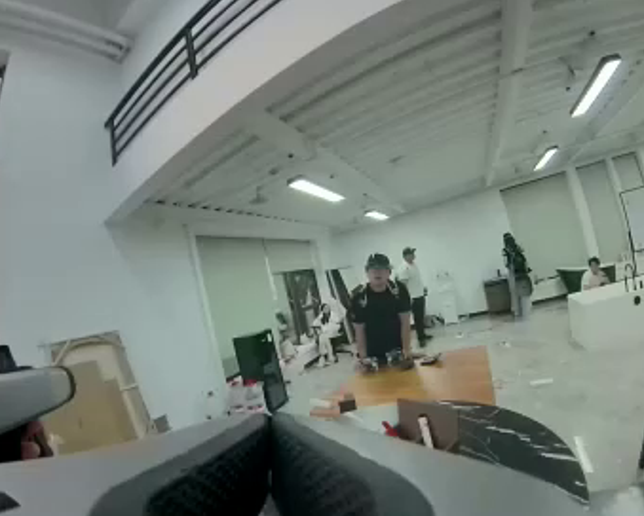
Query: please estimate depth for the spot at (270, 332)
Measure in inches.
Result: Around 153.6 inches.
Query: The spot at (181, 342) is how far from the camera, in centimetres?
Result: About 315.9 centimetres.
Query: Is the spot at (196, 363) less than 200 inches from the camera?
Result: Yes
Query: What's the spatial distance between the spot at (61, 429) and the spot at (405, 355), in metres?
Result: My estimate is 2.985 metres.
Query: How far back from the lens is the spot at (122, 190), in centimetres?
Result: Its depth is about 233.9 centimetres.
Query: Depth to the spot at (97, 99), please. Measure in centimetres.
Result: About 265.8 centimetres from the camera.
